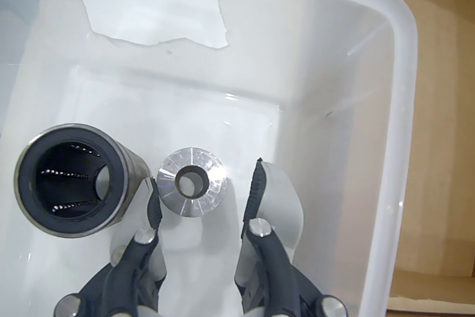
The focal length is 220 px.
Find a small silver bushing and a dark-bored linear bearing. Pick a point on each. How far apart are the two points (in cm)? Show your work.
Small silver bushing: pixel (190, 198), depth: about 11.9 cm
Dark-bored linear bearing: pixel (71, 179), depth: about 12.5 cm
Gap in the image plane: about 7.0 cm
Depth gap = 12.5 - 11.9 = 0.6 cm
Straight-line distance = sqrt(gap in the image plane^2 + depth gap^2) = sqrt(7.0^2 + 0.6^2) = 7.0 cm
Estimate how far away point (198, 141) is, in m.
0.172
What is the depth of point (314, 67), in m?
0.129
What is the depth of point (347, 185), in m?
0.099
